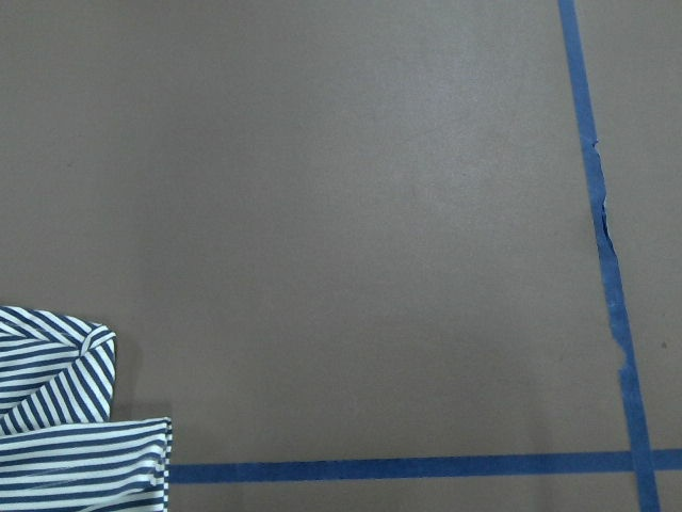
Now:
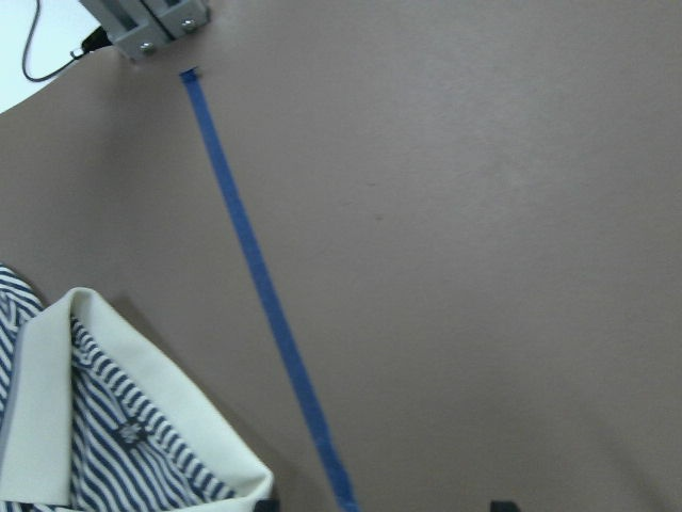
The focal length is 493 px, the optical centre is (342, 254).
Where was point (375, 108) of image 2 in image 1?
[119, 73]
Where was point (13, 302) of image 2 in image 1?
out of view
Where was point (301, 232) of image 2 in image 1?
[12, 150]
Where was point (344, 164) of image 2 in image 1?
[72, 109]
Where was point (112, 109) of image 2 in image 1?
out of view
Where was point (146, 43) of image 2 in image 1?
out of view
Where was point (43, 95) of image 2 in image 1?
out of view
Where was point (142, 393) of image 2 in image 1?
out of view
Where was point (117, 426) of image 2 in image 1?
out of view
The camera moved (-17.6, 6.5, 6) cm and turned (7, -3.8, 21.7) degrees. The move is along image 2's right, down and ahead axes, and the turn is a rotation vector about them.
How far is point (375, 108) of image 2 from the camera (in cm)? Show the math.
Same point in image 1: (119, 73)
Lens distortion: small
Without the rotation = (119, 73) rotated by (-7, 3.8, -21.7) degrees = (125, 224)
Parallax in x = 125 - 375 = -250 px
Pixels from centre = 125 - 342 = -217 px
Depth = (focal length × move right - pixels from centre × move ahead) / parallax = (493 × (-17.6) - (-217) × 6) / (-250) = (-8676.8 - (-1302)) / (-250) = -7374.8 / (-250) = 29.5 cm
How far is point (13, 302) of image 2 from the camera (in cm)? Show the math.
Same point in image 1: out of view, so can't triangulate
Estimated depth ≈ 30.3 cm
